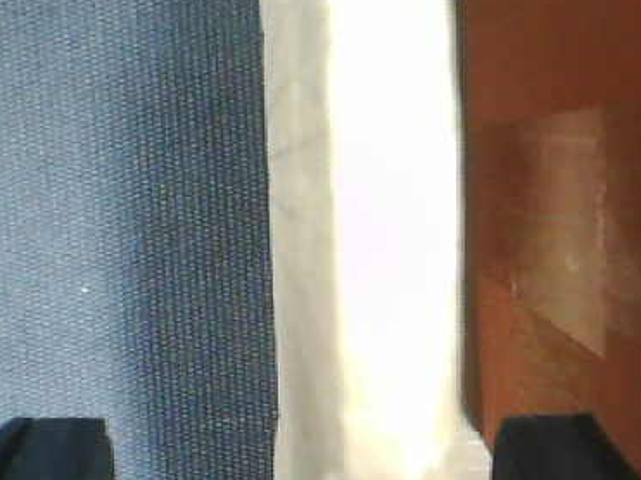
**how far away is the point at column 118, row 237 from the camera in this shot
Give it in metres. Tell me briefly.**
Close to 0.24 meters.

**how far away is the point at column 7, row 201 from the camera in this shot
Give it in metres. Tell me briefly.**
Close to 0.24 meters.

**how far away is the point at column 358, row 435 from the camera in this shot
Give it in metres. Tell me briefly.**
Close to 0.08 meters.

**how far away is the point at column 215, row 126 from the camera in this shot
Give it in metres. Tell me briefly.**
Close to 0.23 meters.

**how far away is the point at column 360, row 111 from the camera in this shot
Give it in metres. Tell me briefly.**
Close to 0.08 meters.

**how far away is the point at column 0, row 449 from the camera in this shot
Give it in metres. Tell me briefly.**
Close to 0.10 meters.

